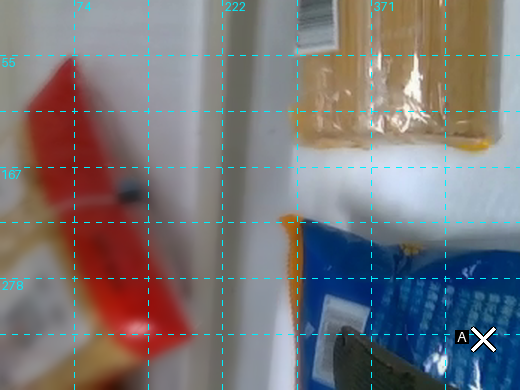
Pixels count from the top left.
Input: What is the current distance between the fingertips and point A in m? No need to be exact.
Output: About 0.14 meters
